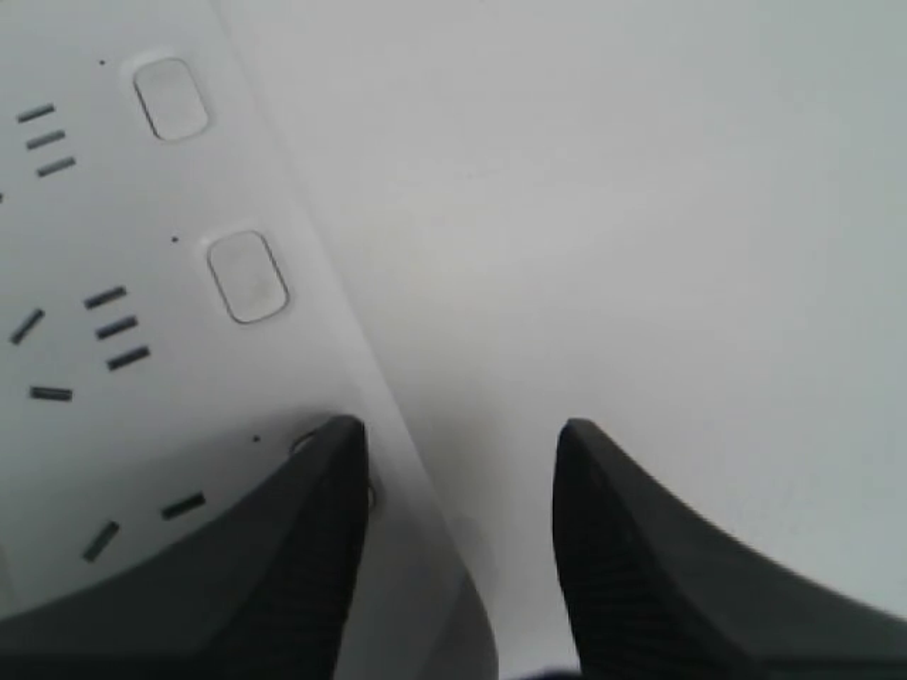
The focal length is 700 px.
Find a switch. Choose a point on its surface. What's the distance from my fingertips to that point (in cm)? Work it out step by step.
Where the fingertips would meet: pixel (461, 507), depth ≈ 12.0 cm
Switch: pixel (165, 85), depth ≈ 14.2 cm
Ahead = object depth - fingertip depth = 14.2 - 12.0 = 2.2 cm
Right of the fingertips ≈ -5.9 cm
Down from the fingertips ≈ -7.9 cm
Distance = sqrt(ahead^2 + right^2 + down^2) = sqrt(2.2^2 + (-5.9)^2 + (-7.9)^2) = 10.1 cm
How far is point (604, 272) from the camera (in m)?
0.17
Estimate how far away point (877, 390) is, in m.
0.16
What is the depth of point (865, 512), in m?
0.16
